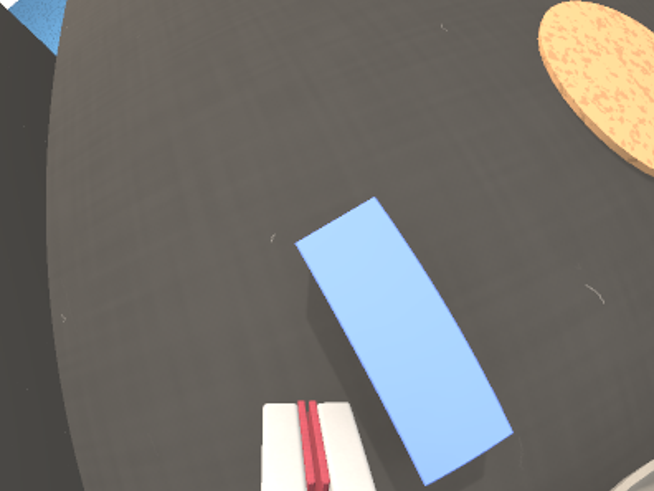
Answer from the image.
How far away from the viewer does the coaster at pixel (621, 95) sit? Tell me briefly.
Depth: 11.1 cm.
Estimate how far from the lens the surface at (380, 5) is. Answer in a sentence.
The camera is 14.3 cm from the surface at (380, 5).
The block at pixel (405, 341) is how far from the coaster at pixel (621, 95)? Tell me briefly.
Roughly 13.4 cm in a straight line.
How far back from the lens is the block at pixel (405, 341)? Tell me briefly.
Somewhere near 8.0 cm.
